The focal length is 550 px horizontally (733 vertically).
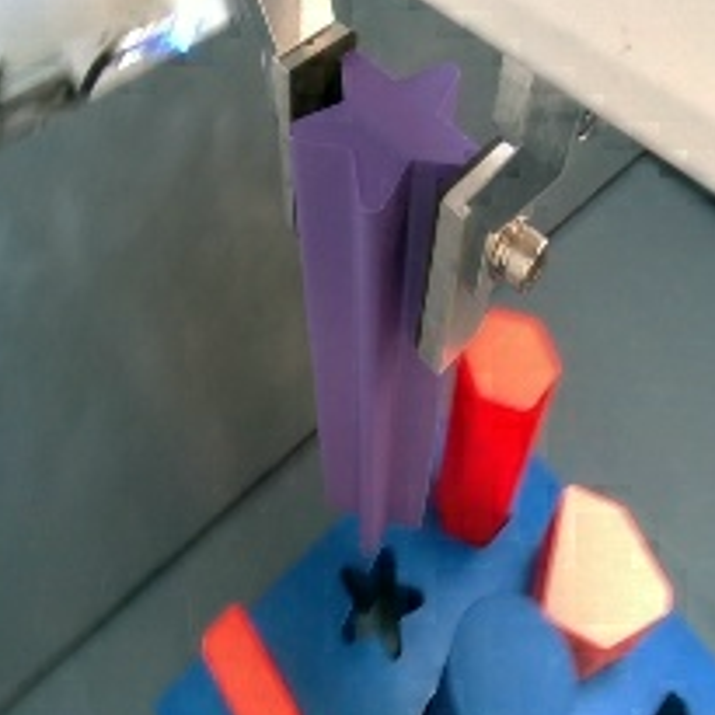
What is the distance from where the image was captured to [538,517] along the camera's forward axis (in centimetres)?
30.7

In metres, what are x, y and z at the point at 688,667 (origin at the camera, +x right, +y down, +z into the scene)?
(0.163, 0.115, 0.268)

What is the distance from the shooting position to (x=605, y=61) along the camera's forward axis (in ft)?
0.216

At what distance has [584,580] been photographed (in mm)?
238

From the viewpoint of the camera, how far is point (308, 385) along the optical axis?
38.3cm

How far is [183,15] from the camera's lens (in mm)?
511

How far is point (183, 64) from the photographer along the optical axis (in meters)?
0.334

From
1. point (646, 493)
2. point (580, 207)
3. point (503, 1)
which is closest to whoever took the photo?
point (503, 1)

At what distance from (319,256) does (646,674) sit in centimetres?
24.2

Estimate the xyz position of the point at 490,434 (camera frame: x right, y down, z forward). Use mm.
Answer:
(57, 25, 237)

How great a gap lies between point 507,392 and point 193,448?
0.209 meters

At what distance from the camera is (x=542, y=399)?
0.228 m

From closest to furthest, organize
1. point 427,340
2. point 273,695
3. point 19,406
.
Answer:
point 427,340 → point 273,695 → point 19,406

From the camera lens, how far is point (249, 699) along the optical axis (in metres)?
0.215

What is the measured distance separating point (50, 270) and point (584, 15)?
31.2 cm

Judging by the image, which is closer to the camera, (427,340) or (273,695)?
(427,340)

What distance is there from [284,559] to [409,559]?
3.66 inches

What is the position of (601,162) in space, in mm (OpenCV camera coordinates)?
(221, -133, 503)

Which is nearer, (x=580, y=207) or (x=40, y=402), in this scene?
(x=40, y=402)

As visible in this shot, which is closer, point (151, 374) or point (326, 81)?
point (326, 81)

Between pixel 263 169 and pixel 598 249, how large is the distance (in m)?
0.296

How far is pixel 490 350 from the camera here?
23.5cm

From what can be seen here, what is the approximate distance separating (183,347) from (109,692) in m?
0.159
